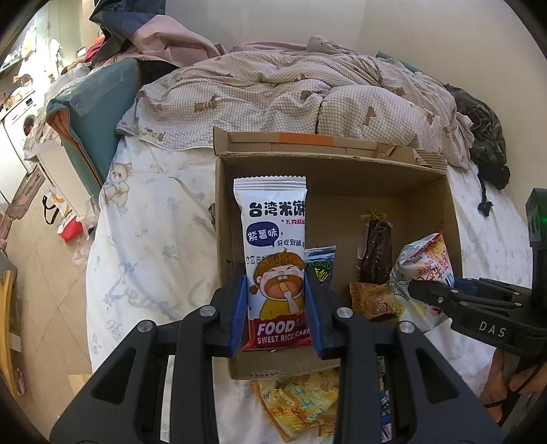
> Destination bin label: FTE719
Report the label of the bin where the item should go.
FTE719
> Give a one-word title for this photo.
Snacks
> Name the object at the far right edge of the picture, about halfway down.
a black gripper device
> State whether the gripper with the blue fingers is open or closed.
open
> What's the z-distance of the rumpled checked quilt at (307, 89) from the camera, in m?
I'd say 0.441 m.
